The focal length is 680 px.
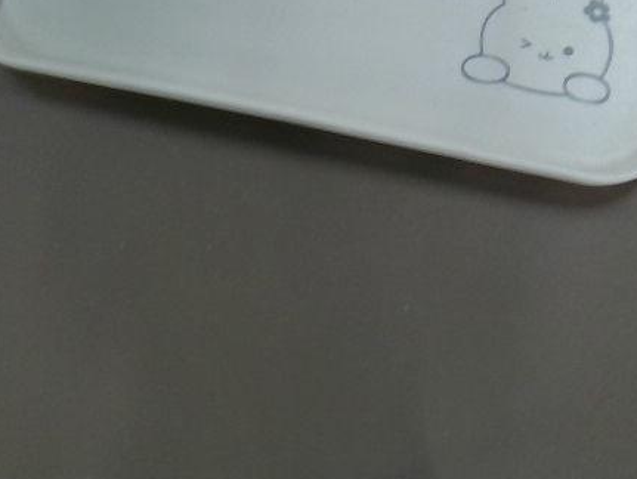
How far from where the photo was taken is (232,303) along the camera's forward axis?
0.899 ft

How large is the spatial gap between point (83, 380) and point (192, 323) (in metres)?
0.05

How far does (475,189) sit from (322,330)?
8.3 centimetres

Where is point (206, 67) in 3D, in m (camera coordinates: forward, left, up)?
(0.294, 0.047, 0.072)

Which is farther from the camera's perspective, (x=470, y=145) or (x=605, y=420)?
(x=470, y=145)

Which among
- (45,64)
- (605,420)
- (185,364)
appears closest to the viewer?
(605,420)

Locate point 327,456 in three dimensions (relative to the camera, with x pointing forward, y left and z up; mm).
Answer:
(258, -3, -83)

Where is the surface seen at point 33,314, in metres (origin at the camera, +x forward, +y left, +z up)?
(0.282, 0.116, -0.031)

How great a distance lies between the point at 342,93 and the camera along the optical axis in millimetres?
285

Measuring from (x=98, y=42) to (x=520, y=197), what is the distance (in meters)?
0.19

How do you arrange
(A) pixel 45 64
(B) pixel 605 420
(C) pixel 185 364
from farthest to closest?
(A) pixel 45 64 > (C) pixel 185 364 > (B) pixel 605 420

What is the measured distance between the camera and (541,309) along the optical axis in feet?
0.85

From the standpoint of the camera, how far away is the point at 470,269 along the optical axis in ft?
0.87

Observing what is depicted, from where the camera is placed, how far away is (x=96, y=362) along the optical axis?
275 mm

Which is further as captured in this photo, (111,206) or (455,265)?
(111,206)

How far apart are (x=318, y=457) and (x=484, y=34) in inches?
7.19

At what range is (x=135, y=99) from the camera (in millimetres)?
296

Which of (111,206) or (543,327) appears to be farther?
(111,206)

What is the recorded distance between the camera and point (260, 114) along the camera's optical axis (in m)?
0.28

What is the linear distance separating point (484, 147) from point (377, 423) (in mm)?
117

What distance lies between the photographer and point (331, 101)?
284 millimetres

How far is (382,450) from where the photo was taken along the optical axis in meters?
0.26
